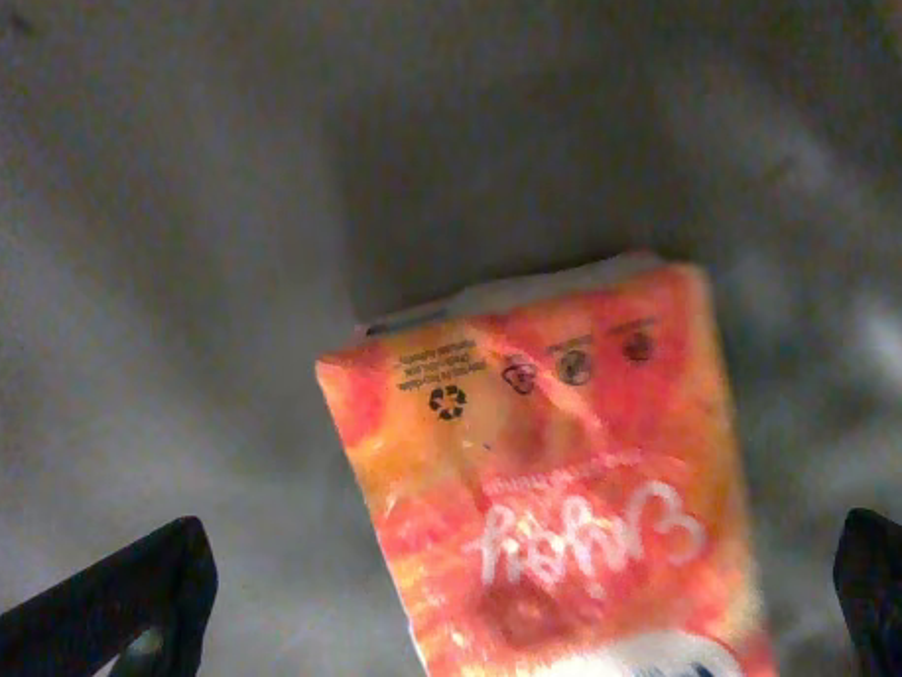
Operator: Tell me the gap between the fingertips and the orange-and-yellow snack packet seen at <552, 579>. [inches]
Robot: 0.2 in
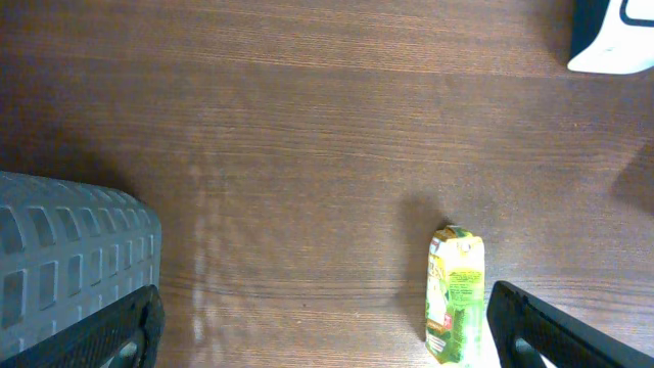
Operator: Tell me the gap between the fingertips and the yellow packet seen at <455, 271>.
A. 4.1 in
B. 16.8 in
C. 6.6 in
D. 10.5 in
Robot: D
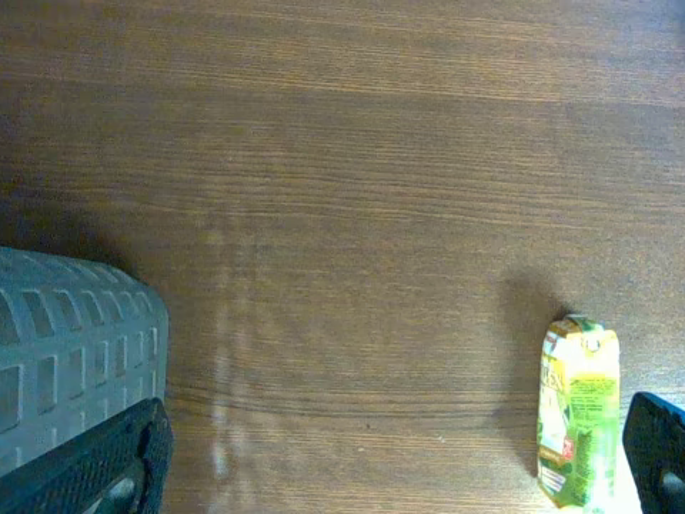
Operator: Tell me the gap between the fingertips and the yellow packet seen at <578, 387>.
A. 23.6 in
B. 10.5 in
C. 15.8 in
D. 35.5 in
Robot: B
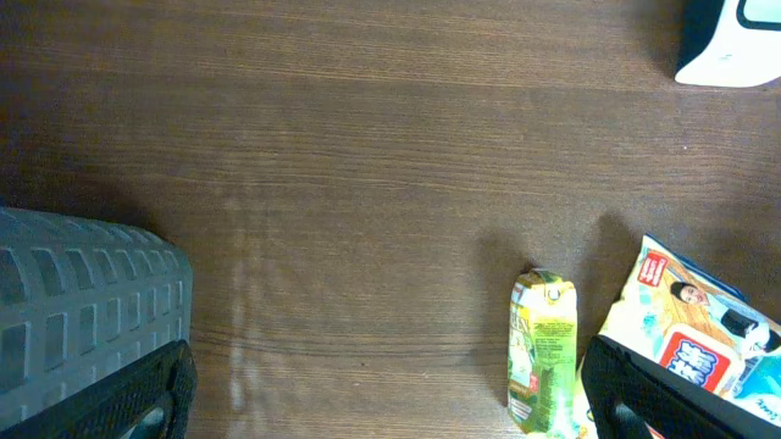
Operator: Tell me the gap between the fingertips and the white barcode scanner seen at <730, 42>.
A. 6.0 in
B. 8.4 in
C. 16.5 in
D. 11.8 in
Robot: C
